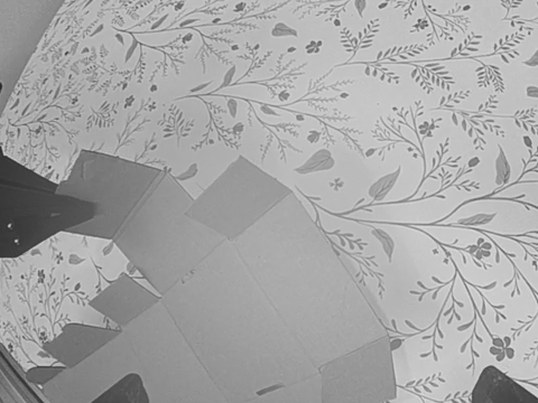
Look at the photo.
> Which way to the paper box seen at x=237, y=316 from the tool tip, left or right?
left
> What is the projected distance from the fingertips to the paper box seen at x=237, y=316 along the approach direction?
0.149 m
